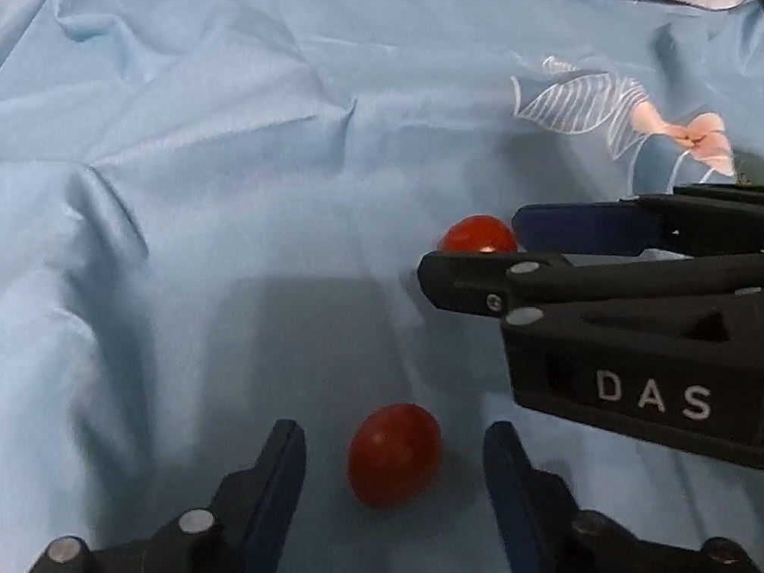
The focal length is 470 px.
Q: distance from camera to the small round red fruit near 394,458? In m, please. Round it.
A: 0.12 meters
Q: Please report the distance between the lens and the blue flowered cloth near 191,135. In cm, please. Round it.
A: 16 centimeters
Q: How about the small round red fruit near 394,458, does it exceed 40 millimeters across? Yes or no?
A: no
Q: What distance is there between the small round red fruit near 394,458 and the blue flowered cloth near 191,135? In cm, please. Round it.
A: 14 centimeters
